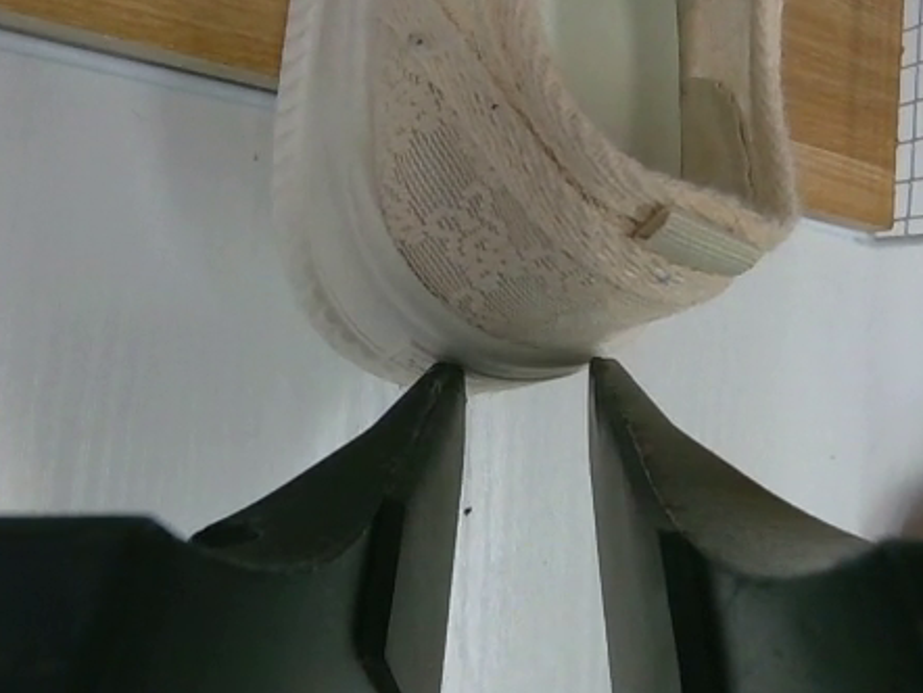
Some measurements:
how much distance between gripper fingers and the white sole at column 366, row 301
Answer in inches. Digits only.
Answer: 1.3
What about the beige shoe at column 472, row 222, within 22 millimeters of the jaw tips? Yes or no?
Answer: No
